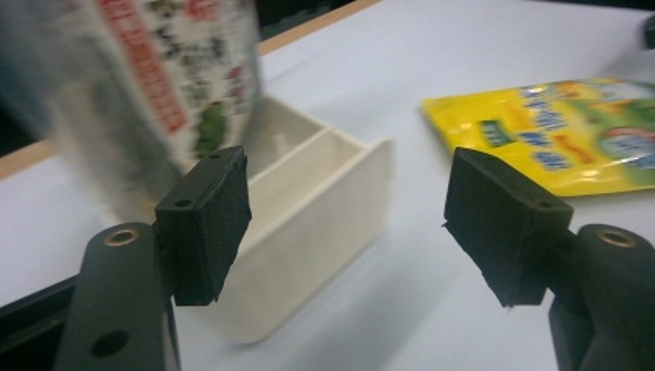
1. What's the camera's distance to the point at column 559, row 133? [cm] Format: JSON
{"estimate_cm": 27.0}
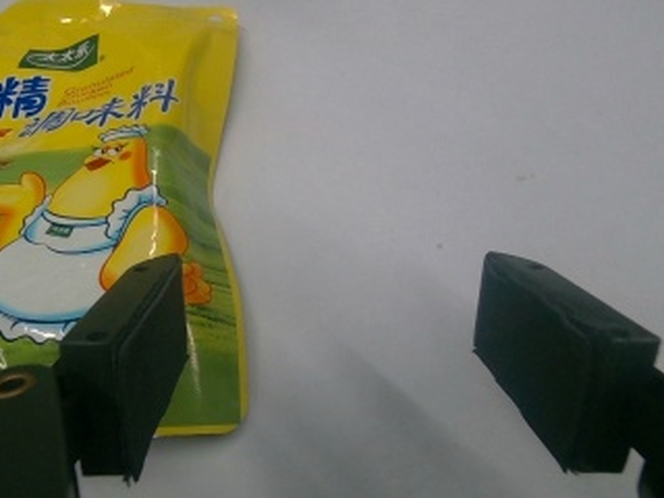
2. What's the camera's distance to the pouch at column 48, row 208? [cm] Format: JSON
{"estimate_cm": 12.4}
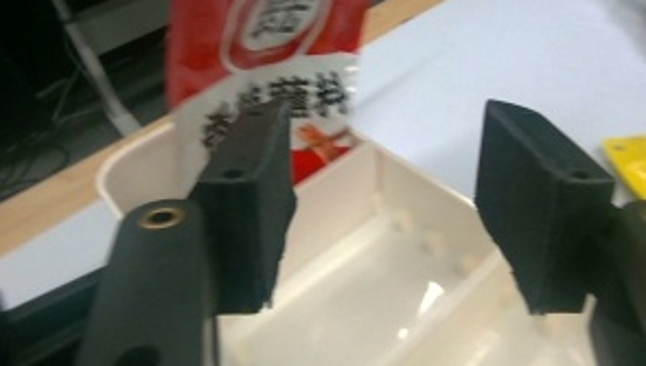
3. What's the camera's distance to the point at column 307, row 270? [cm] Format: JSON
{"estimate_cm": 29.0}
